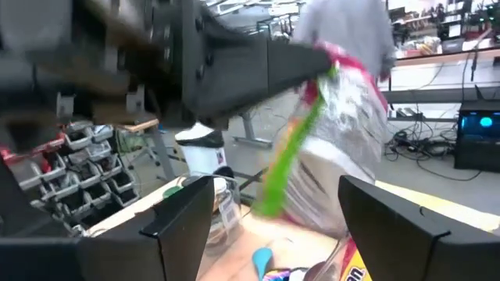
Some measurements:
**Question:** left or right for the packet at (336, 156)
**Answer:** Confirmed: right.

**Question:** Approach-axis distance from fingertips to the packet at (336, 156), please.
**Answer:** Estimated 1.6 centimeters.

